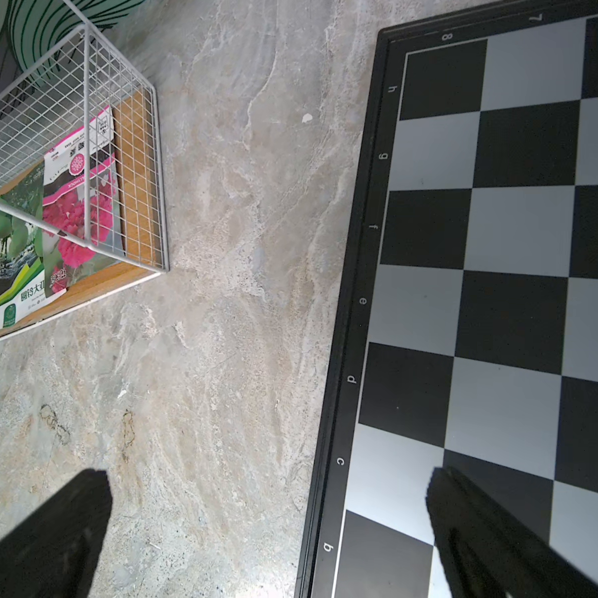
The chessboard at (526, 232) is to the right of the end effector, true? yes
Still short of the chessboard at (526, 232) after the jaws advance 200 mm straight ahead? no
